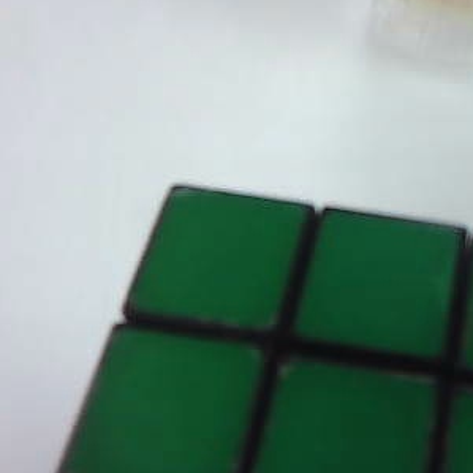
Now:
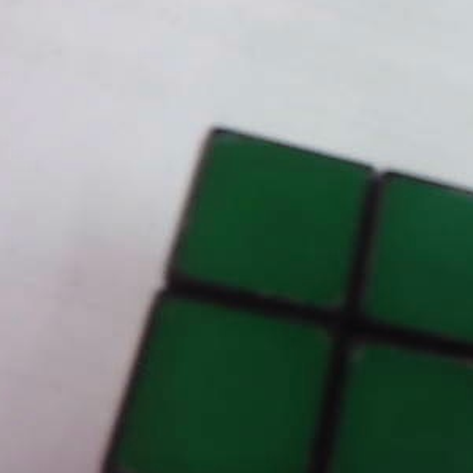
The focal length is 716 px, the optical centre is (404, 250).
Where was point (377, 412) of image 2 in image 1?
moved
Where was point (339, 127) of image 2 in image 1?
[401, 190]
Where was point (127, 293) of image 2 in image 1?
hidden
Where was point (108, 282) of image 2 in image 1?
hidden
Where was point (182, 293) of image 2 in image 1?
on the gripper
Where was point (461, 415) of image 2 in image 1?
moved
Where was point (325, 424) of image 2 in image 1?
moved
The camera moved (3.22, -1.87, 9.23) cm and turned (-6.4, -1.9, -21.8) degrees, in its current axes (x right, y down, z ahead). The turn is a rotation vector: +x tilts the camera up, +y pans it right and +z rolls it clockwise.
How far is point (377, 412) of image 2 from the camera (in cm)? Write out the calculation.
Match in image 1: it moved, so can't triangulate
Depth by eye ≈ 7.0 cm
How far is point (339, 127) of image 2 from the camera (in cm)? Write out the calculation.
Match in image 1: (401, 190)
Lens distortion: small
With the camera's turn undone = (401, 190) rotated by (6.4, 1.9, 21.8) degrees = (462, 118)
Disparity in x = 462 − 339 = 123 px
Pixels from centre = 462 − 404 = 58 px
Depth = (focal length × move right − pixels from centre × move ahead) / disparity = (716 × 3.22 − 58 × 9.23) / 123 = (2305.52 − 535.34) / 123 = 1770.18 / 123 = 14.4 cm
